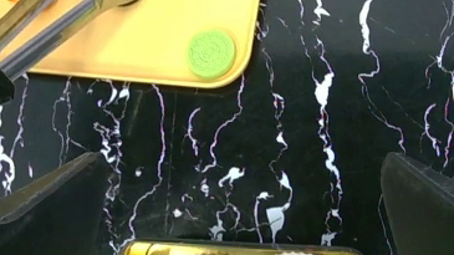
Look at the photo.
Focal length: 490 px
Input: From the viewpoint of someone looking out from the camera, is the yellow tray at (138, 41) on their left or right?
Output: left
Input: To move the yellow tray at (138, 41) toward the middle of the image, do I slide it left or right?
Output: right
